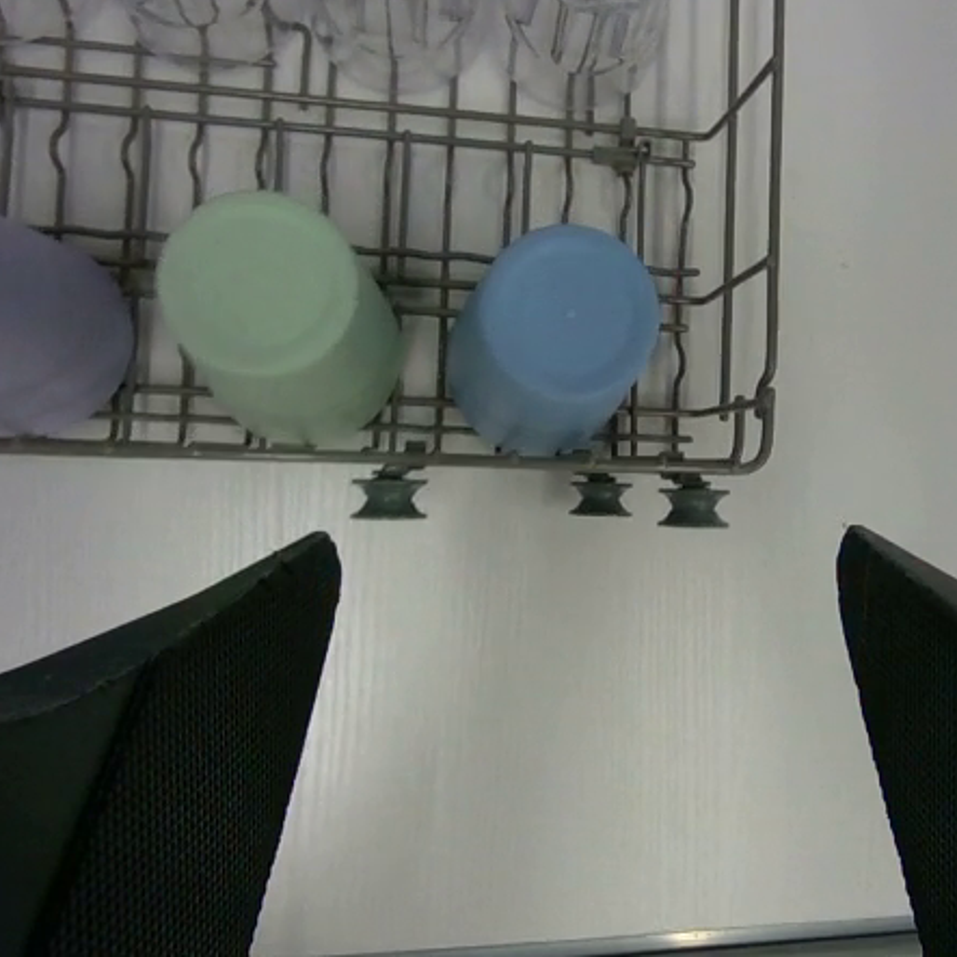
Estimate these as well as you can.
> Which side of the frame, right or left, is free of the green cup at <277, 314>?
right
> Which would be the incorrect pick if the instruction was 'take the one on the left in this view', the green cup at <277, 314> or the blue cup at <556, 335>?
the blue cup
